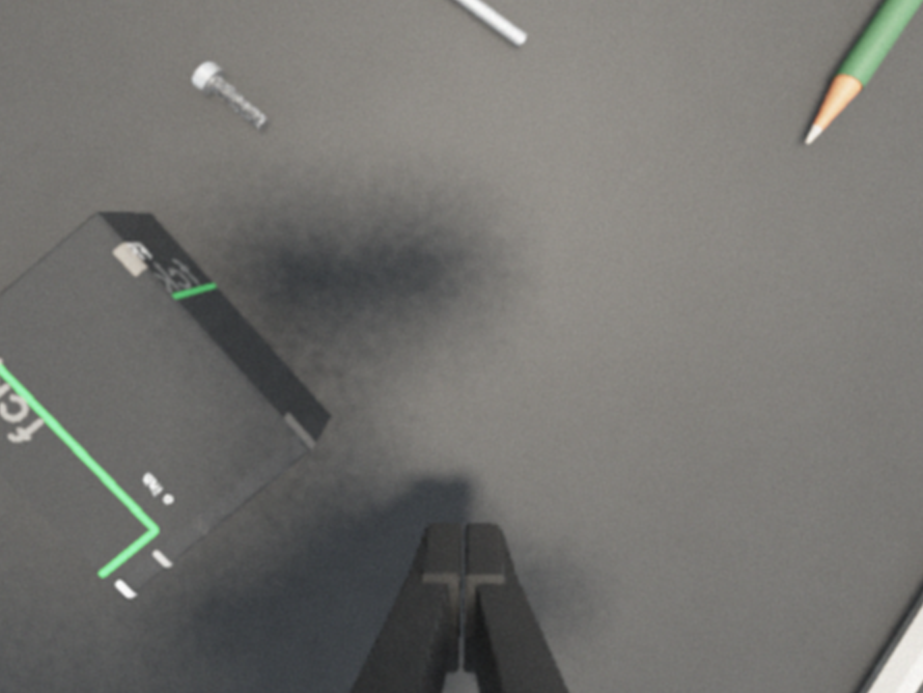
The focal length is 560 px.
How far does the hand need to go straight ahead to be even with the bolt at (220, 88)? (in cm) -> Looks like 3.3 cm.
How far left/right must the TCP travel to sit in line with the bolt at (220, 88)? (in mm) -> It comes to 61 mm left.
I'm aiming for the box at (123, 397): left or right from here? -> Looks like left.
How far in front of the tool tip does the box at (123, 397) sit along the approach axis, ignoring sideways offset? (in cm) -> 1.0 cm more.
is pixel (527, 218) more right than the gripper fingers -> yes
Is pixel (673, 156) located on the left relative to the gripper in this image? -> no
